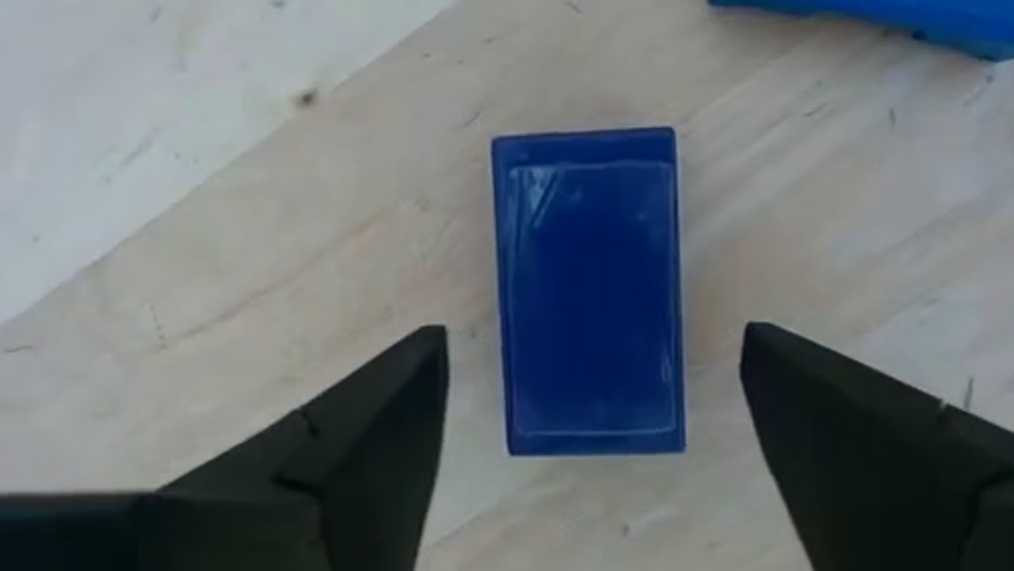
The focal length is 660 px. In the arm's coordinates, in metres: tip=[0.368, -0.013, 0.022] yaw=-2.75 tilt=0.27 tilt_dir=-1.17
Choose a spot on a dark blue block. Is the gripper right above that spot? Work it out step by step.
Dark blue block: pixel (587, 203)
Going straight down, the gripper lands at: (586, 329)
Gap right in the picture ≈ 0.001 m
Gap up in the picture ≈ 0.023 m
Picture right, in the arm's axes = (cos(yaw), sin(yaw)) = (cos(-2.75), sin(-2.75)) = (-0.924, -0.382)
Picture up, in the arm's axes = (-sin(yaw), cos(yaw)) = (0.382, -0.924)
Move = gap right × picture right + gap up × picture up = 0.001 × (-0.924, -0.382) + 0.023 × (0.382, -0.924) = (0.008, -0.022) m
Target = tip + move = (0.368, -0.013) + (0.008, -0.022) = (0.376, -0.035) m
Distance to move = √(0.008² + (-0.022)²) = 0.023 m
Lined up (within 0.02 m)? 0.023 ≥ 0.02, so no
